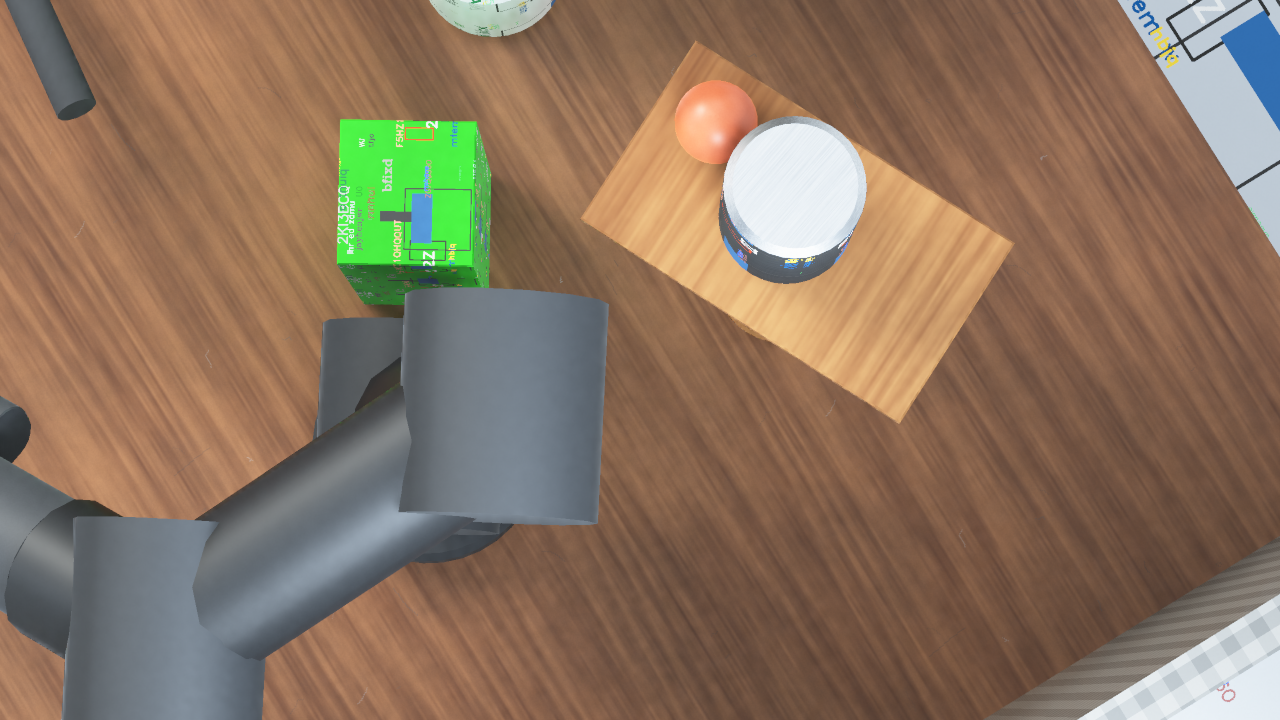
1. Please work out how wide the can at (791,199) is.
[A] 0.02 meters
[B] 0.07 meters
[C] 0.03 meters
[B]
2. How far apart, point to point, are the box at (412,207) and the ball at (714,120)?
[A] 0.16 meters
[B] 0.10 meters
[A]
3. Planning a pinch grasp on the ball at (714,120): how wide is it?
0.04 meters
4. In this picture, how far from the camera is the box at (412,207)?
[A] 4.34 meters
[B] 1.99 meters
[B]
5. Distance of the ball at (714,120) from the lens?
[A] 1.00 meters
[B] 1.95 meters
[B]
